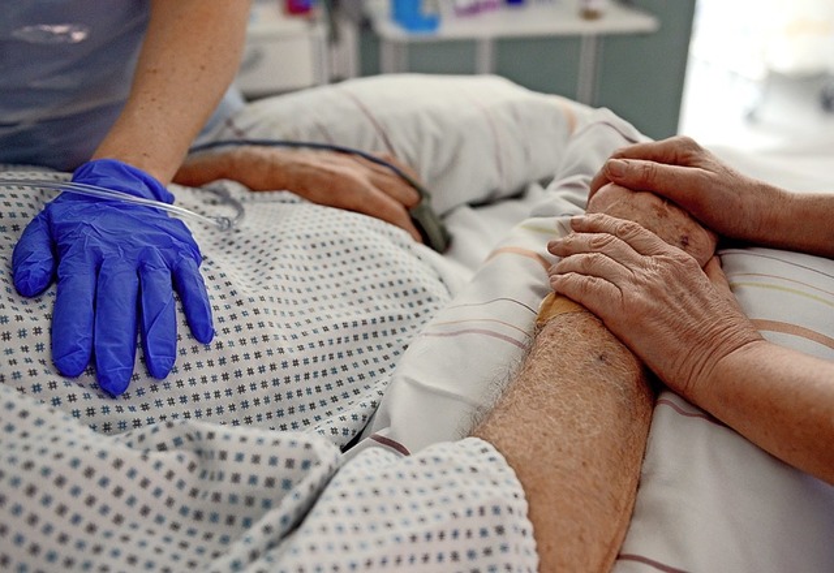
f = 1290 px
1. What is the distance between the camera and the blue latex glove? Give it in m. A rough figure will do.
1.1 m
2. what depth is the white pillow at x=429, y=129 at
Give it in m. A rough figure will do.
1.5 m
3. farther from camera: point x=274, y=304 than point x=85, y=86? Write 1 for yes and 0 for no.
0
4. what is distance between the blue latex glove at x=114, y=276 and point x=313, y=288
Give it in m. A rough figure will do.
0.2 m
